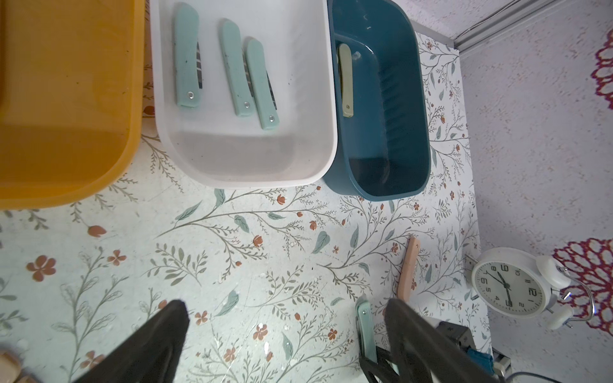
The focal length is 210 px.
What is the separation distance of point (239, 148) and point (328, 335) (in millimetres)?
241

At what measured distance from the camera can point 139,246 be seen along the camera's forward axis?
0.190 metres

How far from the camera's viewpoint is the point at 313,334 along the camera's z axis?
0.863 feet

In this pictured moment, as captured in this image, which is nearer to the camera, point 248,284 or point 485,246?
point 248,284

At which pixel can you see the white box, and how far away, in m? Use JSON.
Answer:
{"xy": [239, 159], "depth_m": 0.232}

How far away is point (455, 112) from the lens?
1.516 feet

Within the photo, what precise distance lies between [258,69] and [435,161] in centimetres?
37.4

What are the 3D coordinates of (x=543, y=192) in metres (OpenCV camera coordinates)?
(0.541, 0.004, 0.461)

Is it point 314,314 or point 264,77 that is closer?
point 264,77

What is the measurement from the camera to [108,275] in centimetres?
18.0

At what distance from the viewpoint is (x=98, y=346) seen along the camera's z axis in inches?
6.87

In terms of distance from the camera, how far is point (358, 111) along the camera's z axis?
325mm

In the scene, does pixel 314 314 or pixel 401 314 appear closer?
pixel 401 314

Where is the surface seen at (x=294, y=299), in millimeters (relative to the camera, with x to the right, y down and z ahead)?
(3, 121, 255)

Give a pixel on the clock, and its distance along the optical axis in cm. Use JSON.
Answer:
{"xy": [507, 288], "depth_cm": 41.8}

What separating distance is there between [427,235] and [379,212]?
13.2cm

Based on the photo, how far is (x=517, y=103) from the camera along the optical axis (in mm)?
485

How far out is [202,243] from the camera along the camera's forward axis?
0.214 metres

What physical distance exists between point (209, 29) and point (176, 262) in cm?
22.4
